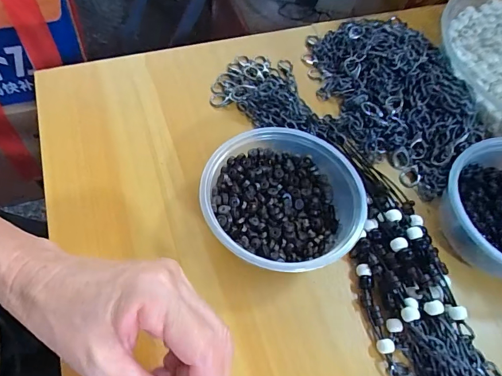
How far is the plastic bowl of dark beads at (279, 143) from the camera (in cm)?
27.8
